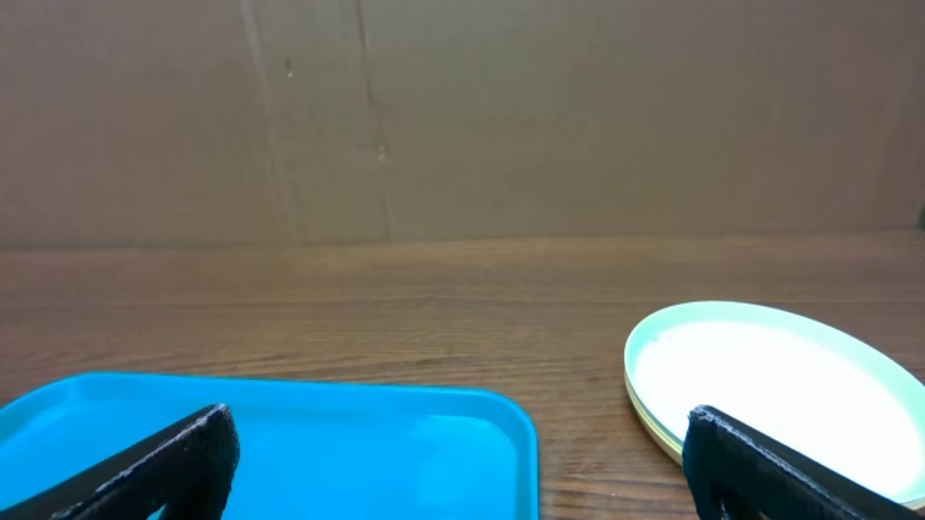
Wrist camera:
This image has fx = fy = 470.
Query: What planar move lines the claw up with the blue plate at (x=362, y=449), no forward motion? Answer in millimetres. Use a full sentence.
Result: The end effector points straight at the blue plate at (x=362, y=449) after shifting 67mm to the left and 182mm down.
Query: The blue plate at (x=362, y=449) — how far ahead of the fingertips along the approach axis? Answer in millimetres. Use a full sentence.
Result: In the gripper's forward direction, the gap from the tips to the blue plate at (x=362, y=449) measures 165mm.
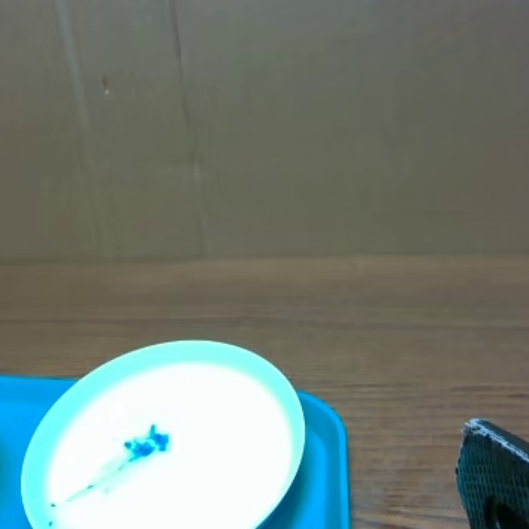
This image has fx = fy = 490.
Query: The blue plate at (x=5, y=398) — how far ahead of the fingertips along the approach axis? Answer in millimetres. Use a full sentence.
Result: In the gripper's forward direction, the gap from the tips to the blue plate at (x=5, y=398) measures 260mm.
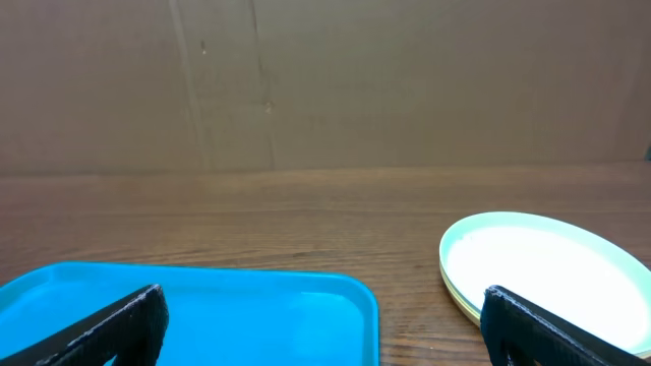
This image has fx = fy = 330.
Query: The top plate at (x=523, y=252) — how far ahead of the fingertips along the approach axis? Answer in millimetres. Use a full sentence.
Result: In the gripper's forward direction, the gap from the tips to the top plate at (x=523, y=252) measures 233mm.
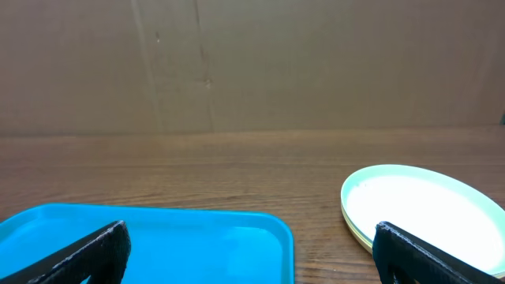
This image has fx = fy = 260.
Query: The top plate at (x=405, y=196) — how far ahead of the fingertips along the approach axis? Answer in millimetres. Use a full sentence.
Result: In the gripper's forward direction, the gap from the tips to the top plate at (x=405, y=196) measures 232mm.
